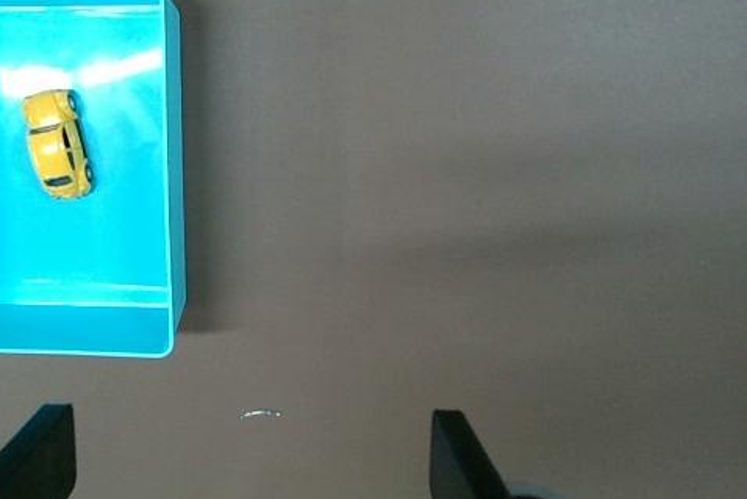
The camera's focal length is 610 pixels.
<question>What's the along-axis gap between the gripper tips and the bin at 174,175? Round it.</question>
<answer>39 centimetres.</answer>
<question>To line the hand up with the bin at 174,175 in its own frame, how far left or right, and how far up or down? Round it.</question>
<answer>Left: 10 centimetres and up: 6 centimetres.</answer>
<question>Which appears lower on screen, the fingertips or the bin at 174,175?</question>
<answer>The fingertips.</answer>
